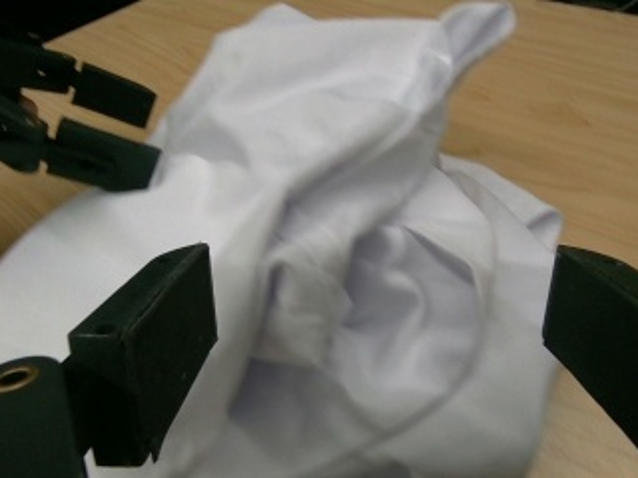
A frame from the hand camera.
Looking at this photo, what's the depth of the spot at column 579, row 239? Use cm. ~21.4 centimetres
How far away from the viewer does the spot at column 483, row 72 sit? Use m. ~0.329 metres
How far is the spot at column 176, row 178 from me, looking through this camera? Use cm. ~18.7 centimetres
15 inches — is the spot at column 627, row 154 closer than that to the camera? yes
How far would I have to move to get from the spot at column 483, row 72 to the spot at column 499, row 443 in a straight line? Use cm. ~28.0 centimetres
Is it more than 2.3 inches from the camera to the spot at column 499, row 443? yes
